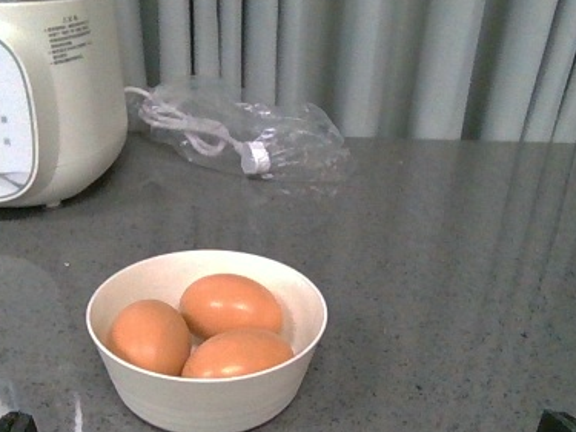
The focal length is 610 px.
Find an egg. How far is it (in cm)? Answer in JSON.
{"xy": [238, 352], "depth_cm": 27.7}
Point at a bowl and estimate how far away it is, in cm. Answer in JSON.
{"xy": [208, 408], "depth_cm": 26.9}
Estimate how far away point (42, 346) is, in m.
0.354
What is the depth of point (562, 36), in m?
0.644
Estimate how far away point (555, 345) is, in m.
0.357
